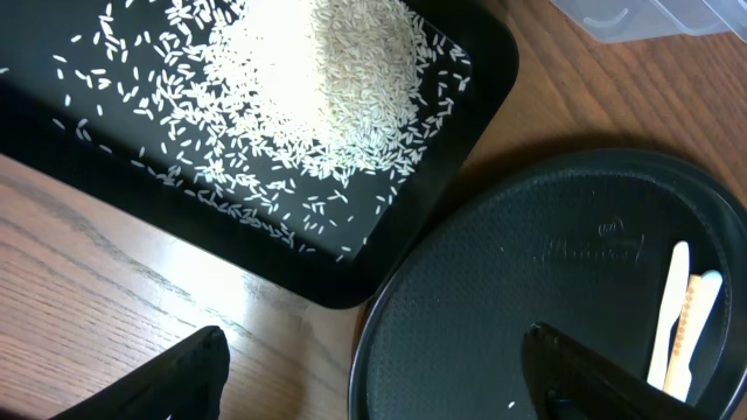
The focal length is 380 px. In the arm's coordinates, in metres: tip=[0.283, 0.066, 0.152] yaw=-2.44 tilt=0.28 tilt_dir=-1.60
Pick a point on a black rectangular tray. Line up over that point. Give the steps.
Black rectangular tray: at (339, 285)
Where the gripper would land: (328, 202)
Error right in the image ≈ 0.004 m
Error up in the image ≈ -0.052 m
Image right, in the arm's axes = (cos(yaw), sin(yaw)) = (cos(-2.44), sin(-2.44)) = (-0.764, -0.645)
Image up, in the arm's axes = (-sin(yaw), cos(yaw)) = (0.645, -0.764)
Move = error right · image right + error up · image up = 0.004 · (-0.764, -0.645) + (-0.052) · (0.645, -0.764) = (-0.037, 0.037) m
New position = tip + move = (0.283, 0.066) + (-0.037, 0.037) = (0.246, 0.103) m
Length of the move = √((-0.037)² + 0.037²) = 0.052 m
Lined up already (within 0.02 m)? 0.052 ≥ 0.02, so no
